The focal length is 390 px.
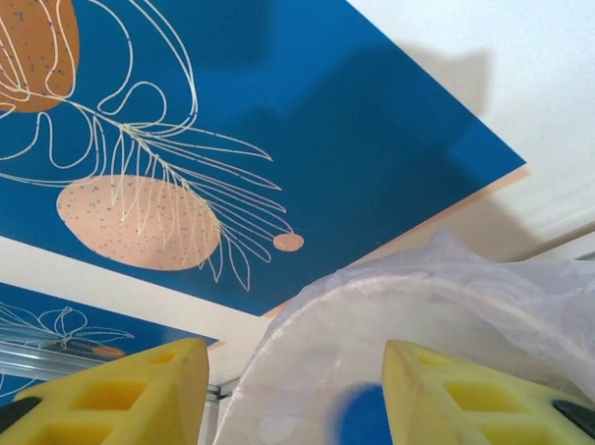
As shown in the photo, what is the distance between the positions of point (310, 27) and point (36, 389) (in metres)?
0.239

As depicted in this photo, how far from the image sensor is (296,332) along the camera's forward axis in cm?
23.6

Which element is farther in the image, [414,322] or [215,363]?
[215,363]

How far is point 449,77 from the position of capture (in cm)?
26.9

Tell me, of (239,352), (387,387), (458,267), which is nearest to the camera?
(387,387)

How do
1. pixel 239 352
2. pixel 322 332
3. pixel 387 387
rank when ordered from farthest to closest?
pixel 239 352 → pixel 322 332 → pixel 387 387

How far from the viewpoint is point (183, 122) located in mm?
299

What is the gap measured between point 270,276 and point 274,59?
0.295m

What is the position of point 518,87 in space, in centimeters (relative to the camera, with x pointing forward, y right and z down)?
(27.6, 15.8, -9.6)

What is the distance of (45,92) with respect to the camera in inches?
10.90

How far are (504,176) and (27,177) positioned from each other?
0.433 m

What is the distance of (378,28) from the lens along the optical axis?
0.243 meters

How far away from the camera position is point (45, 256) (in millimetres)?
455

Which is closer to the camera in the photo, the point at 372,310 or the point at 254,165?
the point at 372,310

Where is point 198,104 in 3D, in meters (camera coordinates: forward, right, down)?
(0.286, -0.074, -0.088)

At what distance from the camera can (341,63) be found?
10.27 inches

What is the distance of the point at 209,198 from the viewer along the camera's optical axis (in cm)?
37.2

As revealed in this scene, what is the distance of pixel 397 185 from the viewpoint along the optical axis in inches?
14.05

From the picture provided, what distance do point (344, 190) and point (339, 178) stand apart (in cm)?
1.7

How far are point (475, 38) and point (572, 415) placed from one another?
0.816 ft

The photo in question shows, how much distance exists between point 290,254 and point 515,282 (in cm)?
32.2

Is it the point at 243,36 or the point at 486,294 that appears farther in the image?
the point at 243,36

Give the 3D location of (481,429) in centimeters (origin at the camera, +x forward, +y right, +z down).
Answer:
(5.9, 2.8, 3.1)
